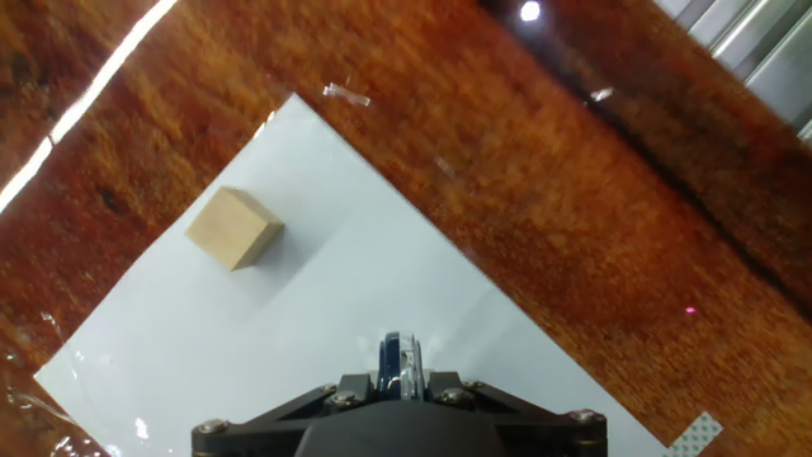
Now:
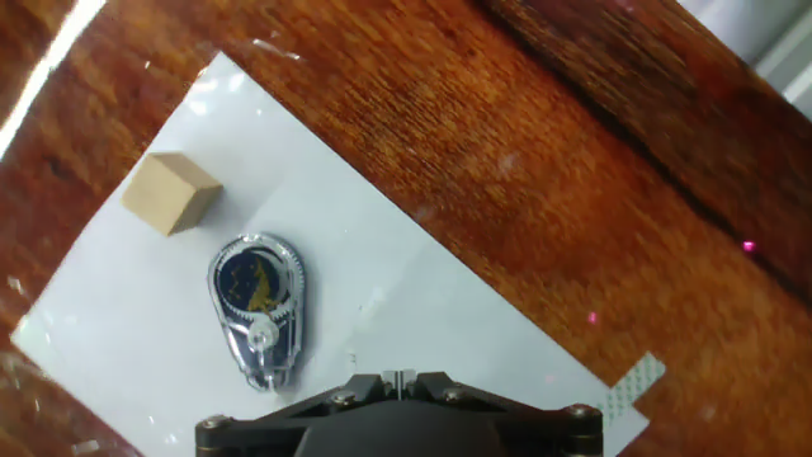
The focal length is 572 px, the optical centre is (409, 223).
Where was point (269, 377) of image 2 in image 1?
hidden
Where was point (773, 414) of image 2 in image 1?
out of view
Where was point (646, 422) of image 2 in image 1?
out of view
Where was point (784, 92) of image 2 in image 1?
out of view
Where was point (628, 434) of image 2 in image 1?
out of view
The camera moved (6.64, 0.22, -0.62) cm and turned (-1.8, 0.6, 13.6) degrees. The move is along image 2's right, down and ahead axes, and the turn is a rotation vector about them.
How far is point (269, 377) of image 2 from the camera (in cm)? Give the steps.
Same point in image 1: hidden, so can't triangulate
Depth by eye ≈ 31.0 cm
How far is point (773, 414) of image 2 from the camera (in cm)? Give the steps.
Same point in image 1: out of view, so can't triangulate
Depth by eye ≈ 30.7 cm
